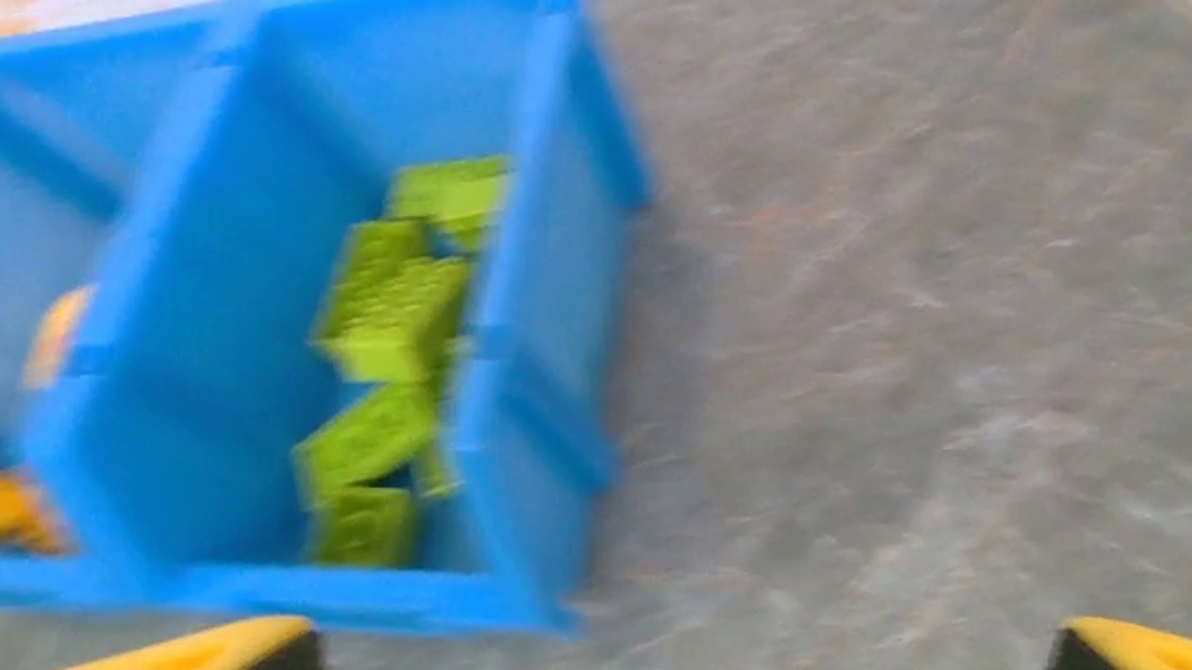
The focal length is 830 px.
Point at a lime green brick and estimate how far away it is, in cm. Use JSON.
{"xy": [365, 522], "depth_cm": 31.4}
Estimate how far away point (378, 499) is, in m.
0.314
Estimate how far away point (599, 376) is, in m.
0.335
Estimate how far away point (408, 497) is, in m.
0.322
